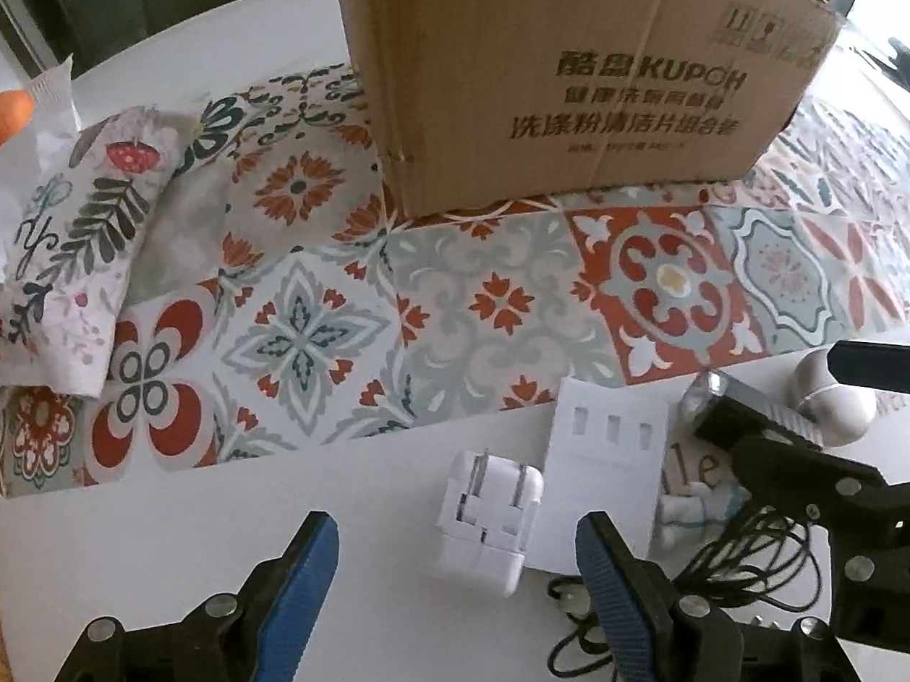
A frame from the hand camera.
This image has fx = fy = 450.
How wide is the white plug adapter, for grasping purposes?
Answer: 2.8 centimetres
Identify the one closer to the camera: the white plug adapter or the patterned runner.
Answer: the white plug adapter
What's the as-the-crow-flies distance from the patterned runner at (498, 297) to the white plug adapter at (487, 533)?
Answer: 11.2 centimetres
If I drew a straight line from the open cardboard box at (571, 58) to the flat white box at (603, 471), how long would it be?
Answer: 15.8 centimetres
